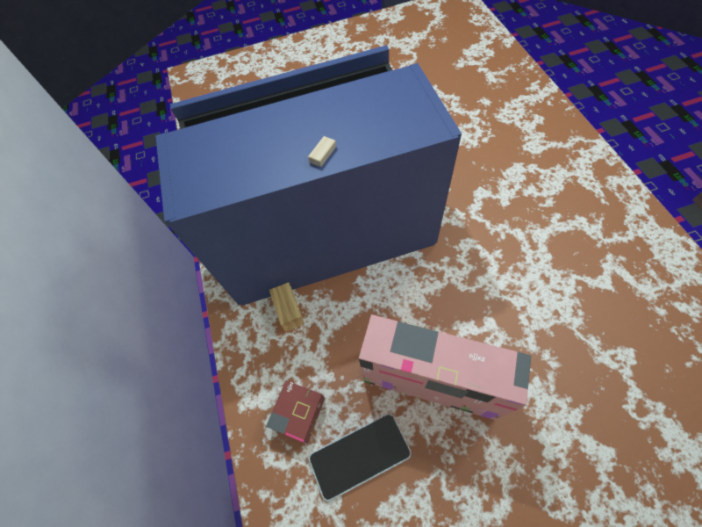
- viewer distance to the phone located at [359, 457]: 61 centimeters
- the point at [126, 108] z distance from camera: 241 centimeters
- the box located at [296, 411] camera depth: 62 centimeters
